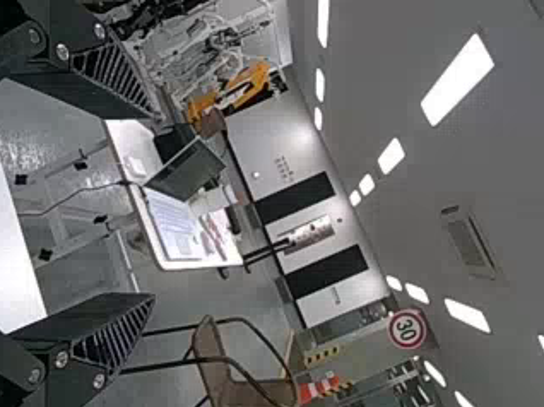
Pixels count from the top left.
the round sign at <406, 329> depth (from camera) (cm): 452
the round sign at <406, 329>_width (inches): 20
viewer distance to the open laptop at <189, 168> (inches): 50
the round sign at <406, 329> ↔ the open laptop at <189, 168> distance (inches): 161
